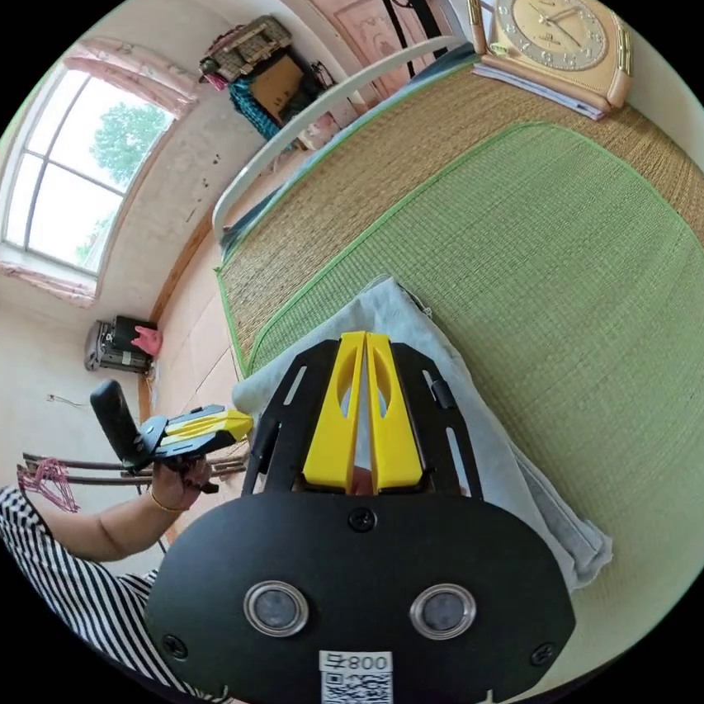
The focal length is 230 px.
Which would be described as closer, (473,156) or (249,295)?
(473,156)

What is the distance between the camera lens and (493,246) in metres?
0.28

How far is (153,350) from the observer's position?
279.7cm

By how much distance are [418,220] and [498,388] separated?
289 mm

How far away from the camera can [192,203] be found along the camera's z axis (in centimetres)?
219.4

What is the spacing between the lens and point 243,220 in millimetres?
583

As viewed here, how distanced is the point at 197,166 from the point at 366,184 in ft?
9.90

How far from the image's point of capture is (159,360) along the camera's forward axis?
9.140 feet

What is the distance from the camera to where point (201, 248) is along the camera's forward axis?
258.2cm

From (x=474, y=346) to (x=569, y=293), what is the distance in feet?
0.51

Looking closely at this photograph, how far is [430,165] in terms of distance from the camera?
1.116 ft

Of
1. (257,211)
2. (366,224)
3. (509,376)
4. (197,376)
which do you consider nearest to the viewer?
(509,376)

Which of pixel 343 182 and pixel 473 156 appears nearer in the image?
pixel 473 156

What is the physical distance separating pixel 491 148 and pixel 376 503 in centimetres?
53.8

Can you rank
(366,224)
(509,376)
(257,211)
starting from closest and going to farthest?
(509,376)
(366,224)
(257,211)

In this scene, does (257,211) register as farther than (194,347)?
No

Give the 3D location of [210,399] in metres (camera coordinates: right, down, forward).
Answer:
(-1.210, 0.415, 1.756)

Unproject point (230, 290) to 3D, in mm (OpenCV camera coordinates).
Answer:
(-324, -158, 557)

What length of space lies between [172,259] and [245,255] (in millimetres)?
3233

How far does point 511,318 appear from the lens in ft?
0.84

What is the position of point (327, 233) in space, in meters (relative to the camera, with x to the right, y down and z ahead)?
(-0.052, -0.235, 0.427)

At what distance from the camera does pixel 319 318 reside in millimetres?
393

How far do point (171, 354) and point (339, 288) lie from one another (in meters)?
3.15
